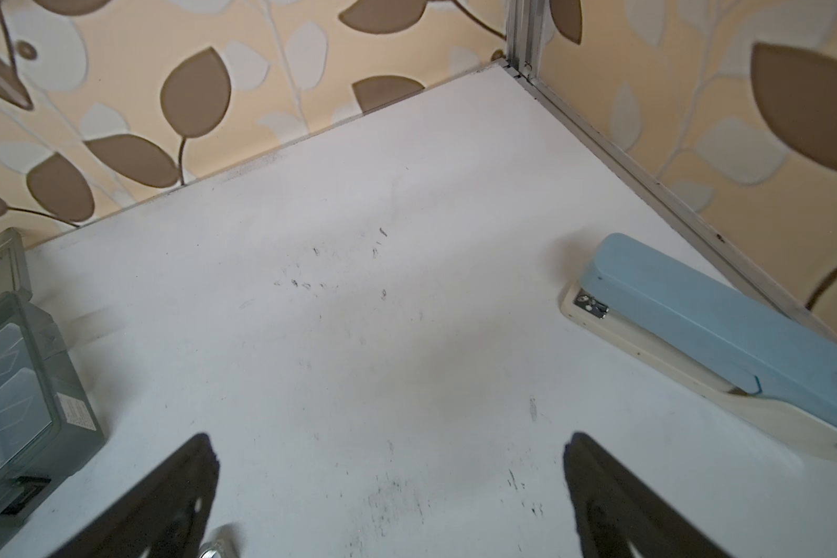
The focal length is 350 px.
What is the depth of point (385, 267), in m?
0.336
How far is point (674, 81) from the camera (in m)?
0.335
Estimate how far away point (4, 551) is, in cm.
26.5
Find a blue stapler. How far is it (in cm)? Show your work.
Position in the image: (747, 357)
Endpoints: (705, 396), (756, 301)
Size in the image = sqrt((756 - 705)^2 + (396 - 301)^2) = 108 px
Real size: about 6.2 cm
Distance = focal length * real size / size in the image = 350 * 6.2 / 108 = 20.1 cm
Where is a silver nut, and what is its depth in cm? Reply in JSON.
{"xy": [215, 556], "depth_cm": 22.9}
